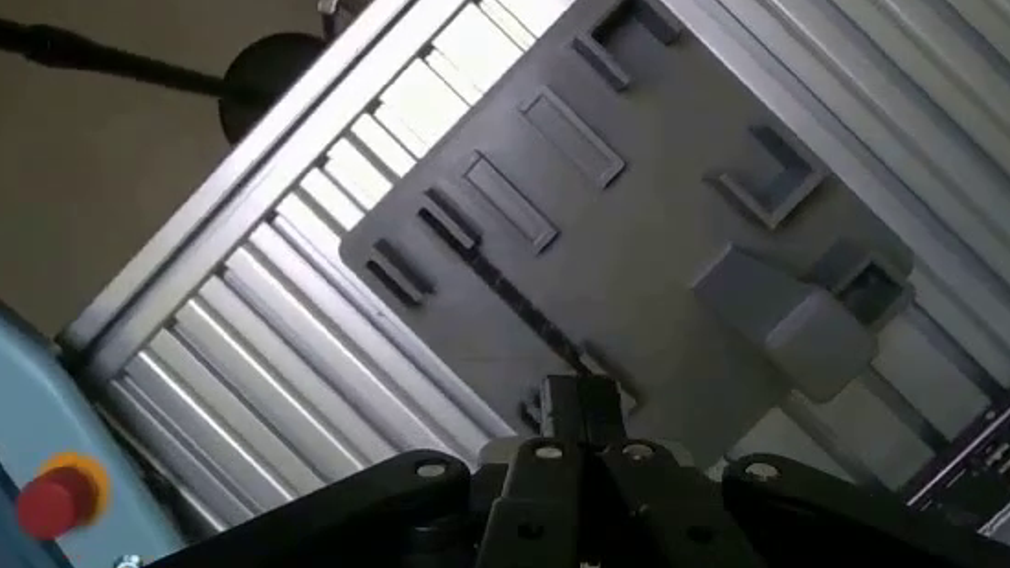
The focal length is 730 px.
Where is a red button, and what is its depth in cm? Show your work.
Location: (59, 502)
Edges: (42, 475), (69, 528)
Span in the image = √((69 − 42)² + (528 − 475)²) = 59 px
True span ≈ 2.7 cm
Depth = focal length × true span ÷ span in the image = 730 × 2.7 ÷ 59 = 33.4 cm
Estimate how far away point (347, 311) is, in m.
0.38
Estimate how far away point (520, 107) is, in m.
0.36
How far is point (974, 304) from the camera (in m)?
0.37
